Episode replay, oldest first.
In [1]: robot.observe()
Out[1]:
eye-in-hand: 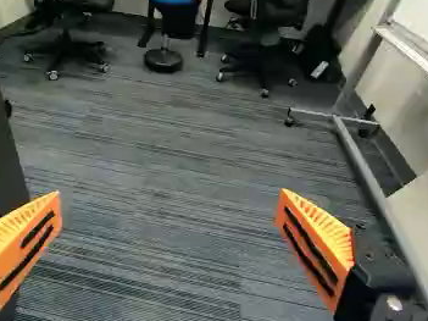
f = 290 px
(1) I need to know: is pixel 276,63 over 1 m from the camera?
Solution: yes
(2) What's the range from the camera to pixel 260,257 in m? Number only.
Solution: 1.22
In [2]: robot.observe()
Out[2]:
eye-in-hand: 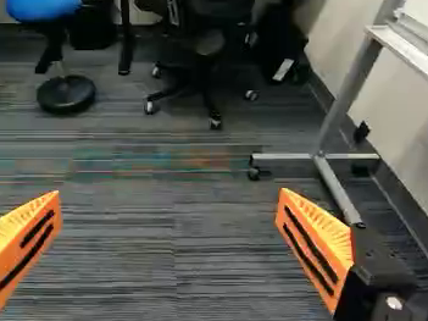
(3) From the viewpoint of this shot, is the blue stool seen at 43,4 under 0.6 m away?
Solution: no
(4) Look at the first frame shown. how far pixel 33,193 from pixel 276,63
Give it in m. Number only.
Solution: 2.29
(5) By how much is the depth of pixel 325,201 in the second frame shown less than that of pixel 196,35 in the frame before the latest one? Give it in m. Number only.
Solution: 1.62
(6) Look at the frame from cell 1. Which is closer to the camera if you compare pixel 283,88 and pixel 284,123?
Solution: pixel 284,123
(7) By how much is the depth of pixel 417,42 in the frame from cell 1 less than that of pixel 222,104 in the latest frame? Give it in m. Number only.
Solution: 0.32
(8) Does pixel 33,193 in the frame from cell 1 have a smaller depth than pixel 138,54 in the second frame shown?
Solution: yes
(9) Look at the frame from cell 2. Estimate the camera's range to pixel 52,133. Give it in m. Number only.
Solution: 1.33
